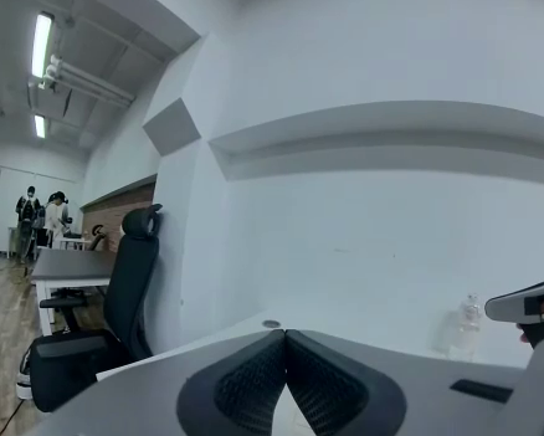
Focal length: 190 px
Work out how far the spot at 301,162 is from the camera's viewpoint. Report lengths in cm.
Its depth is about 70.2 centimeters.
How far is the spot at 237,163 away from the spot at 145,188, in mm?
1120 millimeters or so.
